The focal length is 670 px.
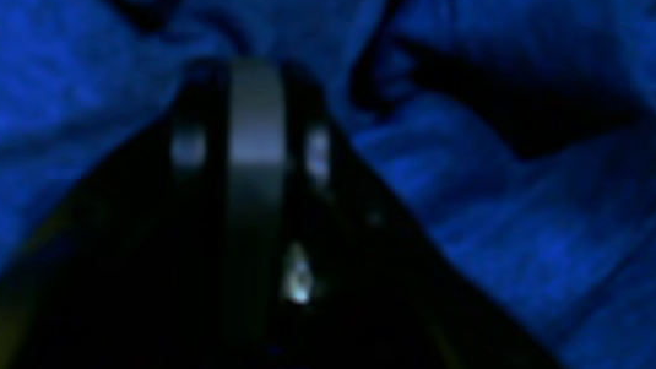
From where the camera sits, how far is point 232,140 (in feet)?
0.306

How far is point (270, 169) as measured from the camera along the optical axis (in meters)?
0.094

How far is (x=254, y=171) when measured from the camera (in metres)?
0.094

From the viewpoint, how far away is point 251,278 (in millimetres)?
101

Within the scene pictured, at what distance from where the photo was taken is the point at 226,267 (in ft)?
0.326
